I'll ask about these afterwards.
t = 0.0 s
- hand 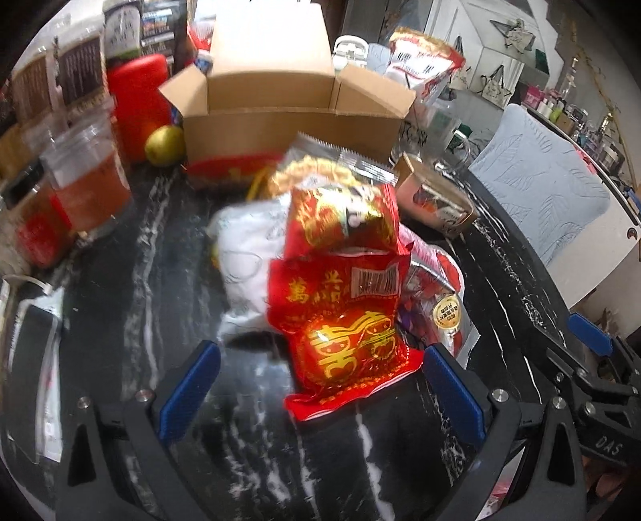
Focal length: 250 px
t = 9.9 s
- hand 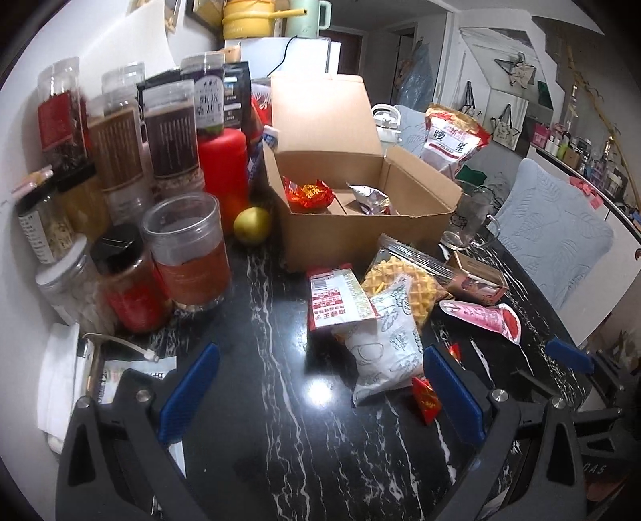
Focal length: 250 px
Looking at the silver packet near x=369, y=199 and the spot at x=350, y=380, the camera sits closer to the spot at x=350, y=380.
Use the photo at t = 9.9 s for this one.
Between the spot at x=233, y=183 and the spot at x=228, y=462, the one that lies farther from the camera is the spot at x=233, y=183.
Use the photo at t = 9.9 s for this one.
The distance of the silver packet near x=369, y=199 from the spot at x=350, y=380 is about 31.6 centimeters.
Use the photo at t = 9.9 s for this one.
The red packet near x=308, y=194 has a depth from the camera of 41.1 centimeters.
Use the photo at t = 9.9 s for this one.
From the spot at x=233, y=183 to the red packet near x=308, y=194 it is 14.2 centimeters.
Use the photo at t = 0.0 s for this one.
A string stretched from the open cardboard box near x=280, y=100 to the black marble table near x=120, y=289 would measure 39.8 centimeters.
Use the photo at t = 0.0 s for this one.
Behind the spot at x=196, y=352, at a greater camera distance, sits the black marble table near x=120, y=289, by 6.1 centimeters.
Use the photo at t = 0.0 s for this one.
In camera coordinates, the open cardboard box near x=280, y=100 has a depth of 36.4 centimeters.
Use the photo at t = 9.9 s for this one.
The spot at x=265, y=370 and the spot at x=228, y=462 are 9.8 centimeters apart.
